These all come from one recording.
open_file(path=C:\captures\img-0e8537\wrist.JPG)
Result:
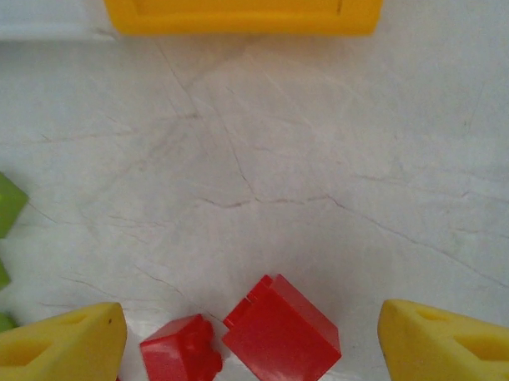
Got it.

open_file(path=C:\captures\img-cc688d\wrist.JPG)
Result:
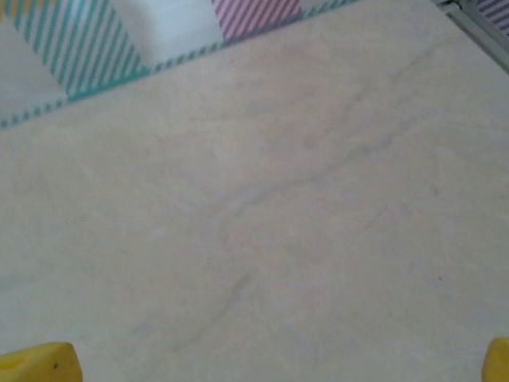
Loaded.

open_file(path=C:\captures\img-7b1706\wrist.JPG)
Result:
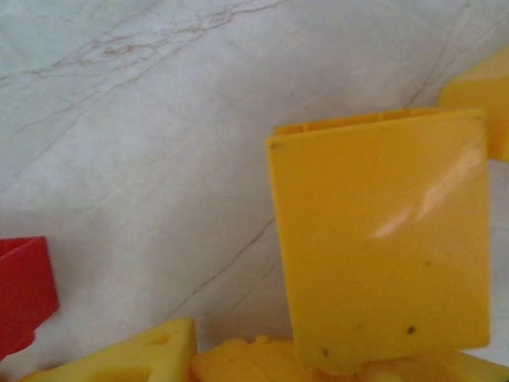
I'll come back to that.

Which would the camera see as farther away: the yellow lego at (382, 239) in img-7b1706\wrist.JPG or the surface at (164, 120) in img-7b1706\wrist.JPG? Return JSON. {"answer": "surface at (164, 120) in img-7b1706\\wrist.JPG"}
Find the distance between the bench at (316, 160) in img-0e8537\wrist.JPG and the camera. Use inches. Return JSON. {"answer_in": 6.5}
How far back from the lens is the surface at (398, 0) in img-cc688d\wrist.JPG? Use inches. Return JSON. {"answer_in": 15.6}
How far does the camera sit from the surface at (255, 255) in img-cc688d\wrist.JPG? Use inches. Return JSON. {"answer_in": 10.6}
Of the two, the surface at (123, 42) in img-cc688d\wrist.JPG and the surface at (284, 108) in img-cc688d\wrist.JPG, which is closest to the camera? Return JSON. {"answer": "surface at (284, 108) in img-cc688d\\wrist.JPG"}
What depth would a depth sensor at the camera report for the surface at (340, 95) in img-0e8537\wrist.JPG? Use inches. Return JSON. {"answer_in": 6.5}
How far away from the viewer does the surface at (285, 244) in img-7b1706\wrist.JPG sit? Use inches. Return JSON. {"answer_in": 2.4}
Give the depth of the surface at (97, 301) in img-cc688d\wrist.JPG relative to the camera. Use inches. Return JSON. {"answer_in": 10.8}
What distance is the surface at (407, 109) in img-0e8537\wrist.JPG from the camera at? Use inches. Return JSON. {"answer_in": 6.2}
